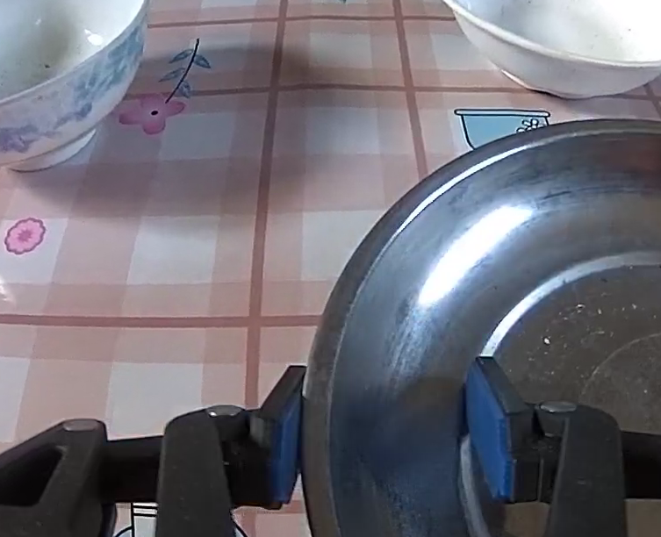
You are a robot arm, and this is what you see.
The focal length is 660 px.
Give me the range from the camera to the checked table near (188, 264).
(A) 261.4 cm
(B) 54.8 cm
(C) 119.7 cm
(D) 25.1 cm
D
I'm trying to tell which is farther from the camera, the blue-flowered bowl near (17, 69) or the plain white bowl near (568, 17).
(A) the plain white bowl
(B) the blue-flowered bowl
A
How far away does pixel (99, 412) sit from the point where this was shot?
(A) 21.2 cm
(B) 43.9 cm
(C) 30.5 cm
A
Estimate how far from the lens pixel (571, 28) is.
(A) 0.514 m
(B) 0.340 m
B
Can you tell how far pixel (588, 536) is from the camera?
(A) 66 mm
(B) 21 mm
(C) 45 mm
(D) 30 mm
A
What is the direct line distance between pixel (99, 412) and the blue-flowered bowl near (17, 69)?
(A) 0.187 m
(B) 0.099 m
A
